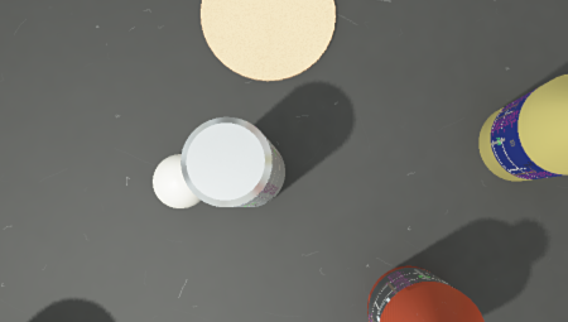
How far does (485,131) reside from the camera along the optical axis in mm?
520

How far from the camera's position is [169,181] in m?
0.51

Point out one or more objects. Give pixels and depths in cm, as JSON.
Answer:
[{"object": "can", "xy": [231, 164], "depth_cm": 41.5}, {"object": "coaster", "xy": [268, 14], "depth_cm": 55.2}]

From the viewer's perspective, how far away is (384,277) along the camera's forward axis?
520mm

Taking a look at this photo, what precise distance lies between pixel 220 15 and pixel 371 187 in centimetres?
17.7

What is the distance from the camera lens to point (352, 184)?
21.39 inches

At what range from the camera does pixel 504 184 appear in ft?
1.76

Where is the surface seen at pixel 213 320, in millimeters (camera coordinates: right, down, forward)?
(-52, 120, 543)

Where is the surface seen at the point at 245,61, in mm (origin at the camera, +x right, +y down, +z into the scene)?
(-29, -77, 551)

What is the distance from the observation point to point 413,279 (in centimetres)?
44.3

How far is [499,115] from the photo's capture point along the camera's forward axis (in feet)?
1.61

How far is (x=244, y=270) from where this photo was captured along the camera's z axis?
1.786ft
